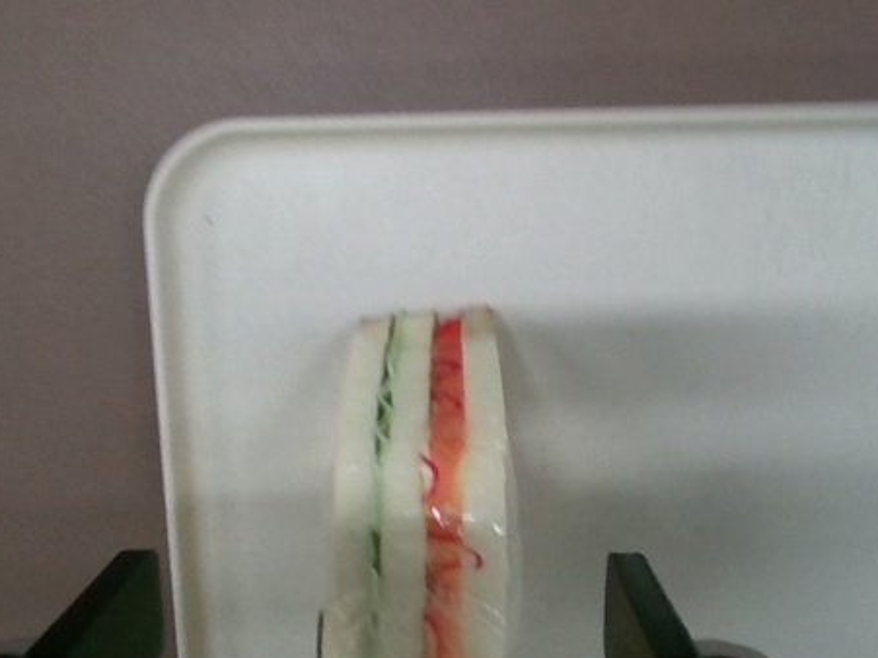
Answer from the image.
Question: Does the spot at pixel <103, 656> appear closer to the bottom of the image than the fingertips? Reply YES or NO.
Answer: YES

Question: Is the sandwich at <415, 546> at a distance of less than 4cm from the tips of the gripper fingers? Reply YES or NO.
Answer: YES

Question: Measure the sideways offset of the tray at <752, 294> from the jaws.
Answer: right by 11.6cm

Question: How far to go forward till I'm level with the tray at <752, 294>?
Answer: 9.7cm

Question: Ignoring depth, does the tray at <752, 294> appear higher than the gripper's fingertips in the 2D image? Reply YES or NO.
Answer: YES

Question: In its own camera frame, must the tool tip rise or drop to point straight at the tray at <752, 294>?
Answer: up

